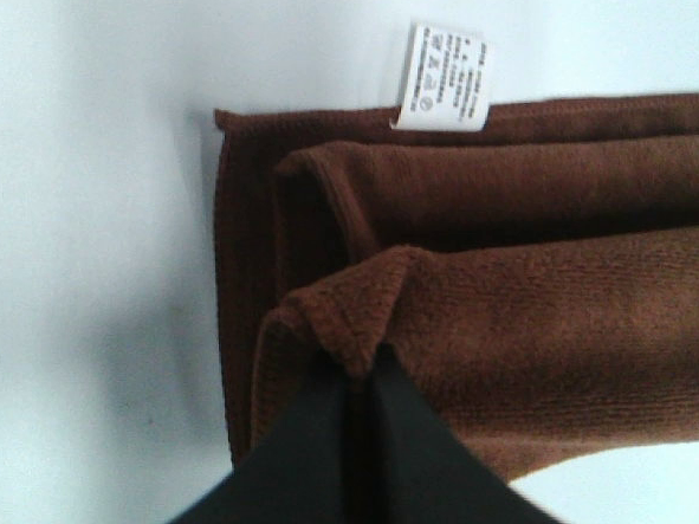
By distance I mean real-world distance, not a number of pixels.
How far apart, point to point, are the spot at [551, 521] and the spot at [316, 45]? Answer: Close to 15 cm.
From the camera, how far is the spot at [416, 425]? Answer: About 9 cm.
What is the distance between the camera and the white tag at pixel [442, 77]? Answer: Roughly 18 cm from the viewpoint.
